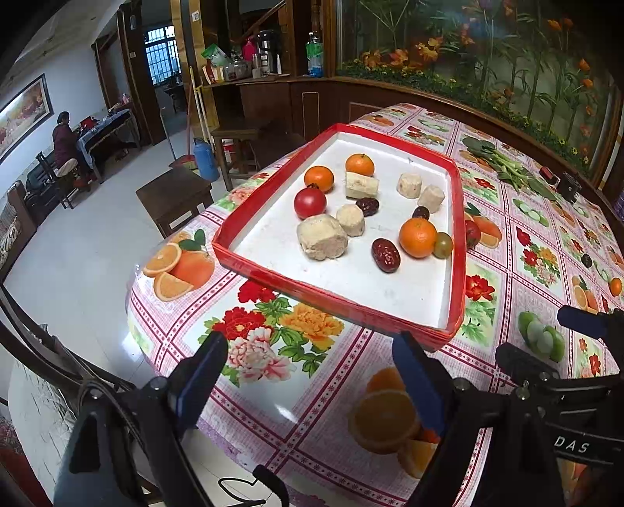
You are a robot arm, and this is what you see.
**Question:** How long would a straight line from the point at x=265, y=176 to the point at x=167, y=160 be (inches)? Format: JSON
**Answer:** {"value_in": 103.0}

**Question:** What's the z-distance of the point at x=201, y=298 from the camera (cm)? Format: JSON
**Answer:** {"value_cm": 18.6}

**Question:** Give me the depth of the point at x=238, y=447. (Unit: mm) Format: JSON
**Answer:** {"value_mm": 122}

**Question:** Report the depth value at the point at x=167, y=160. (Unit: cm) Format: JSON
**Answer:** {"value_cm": 212.6}

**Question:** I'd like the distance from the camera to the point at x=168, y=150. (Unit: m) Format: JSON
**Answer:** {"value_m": 2.311}

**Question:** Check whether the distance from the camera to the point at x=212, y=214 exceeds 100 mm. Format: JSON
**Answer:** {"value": true}

